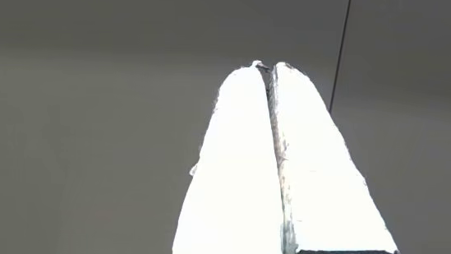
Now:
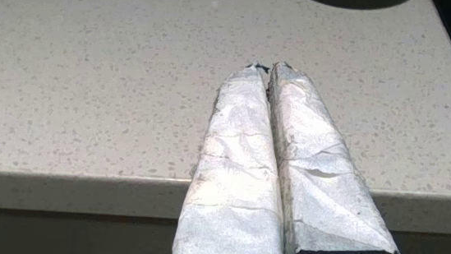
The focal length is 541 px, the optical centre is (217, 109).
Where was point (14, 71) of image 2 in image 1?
out of view
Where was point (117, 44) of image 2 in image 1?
out of view
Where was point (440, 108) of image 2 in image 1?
out of view
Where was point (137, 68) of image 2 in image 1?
out of view
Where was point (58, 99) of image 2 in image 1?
out of view
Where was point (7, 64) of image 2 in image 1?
out of view
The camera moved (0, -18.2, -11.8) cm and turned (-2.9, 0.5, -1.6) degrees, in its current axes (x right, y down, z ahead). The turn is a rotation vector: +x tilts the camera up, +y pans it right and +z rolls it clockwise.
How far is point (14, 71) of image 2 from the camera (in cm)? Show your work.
In image 1: out of view, so can't triangulate
Estimated depth ≈ 42.8 cm
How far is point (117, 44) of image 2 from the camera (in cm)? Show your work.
In image 1: out of view, so can't triangulate
Estimated depth ≈ 45.6 cm
